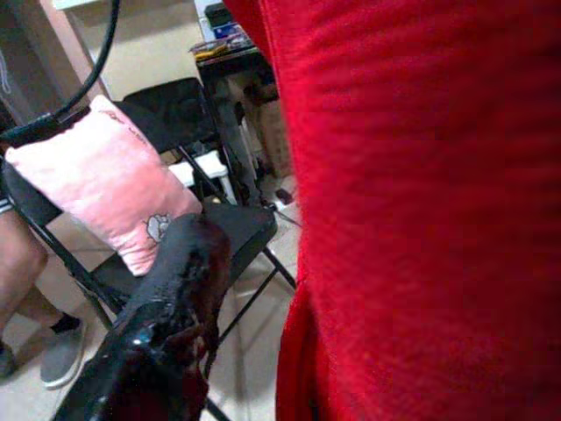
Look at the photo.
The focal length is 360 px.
**What's the camera's distance to the spot at pixel 7,235?**
93.6 cm

**Any pink cushion in view?**
yes

**Estimate the camera's range to the spot at pixel 419,319.**
7.1 cm

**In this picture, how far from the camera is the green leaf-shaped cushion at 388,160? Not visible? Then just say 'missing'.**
missing

